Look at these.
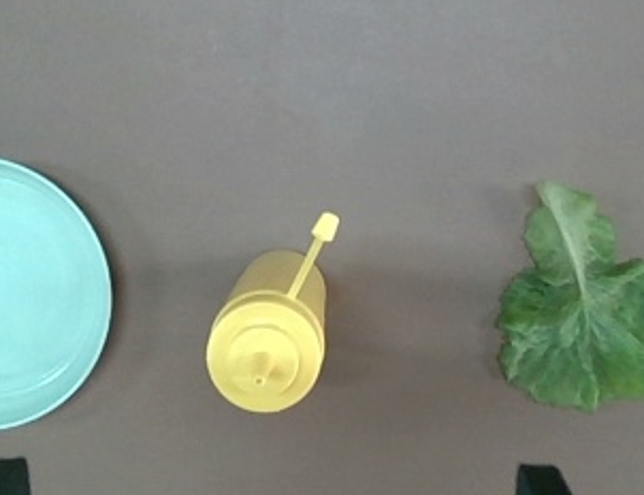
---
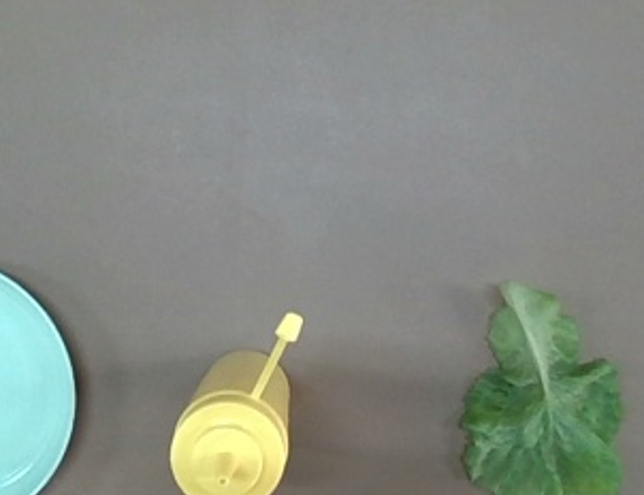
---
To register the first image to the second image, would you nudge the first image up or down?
down
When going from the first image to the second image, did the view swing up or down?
up
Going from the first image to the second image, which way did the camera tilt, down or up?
up
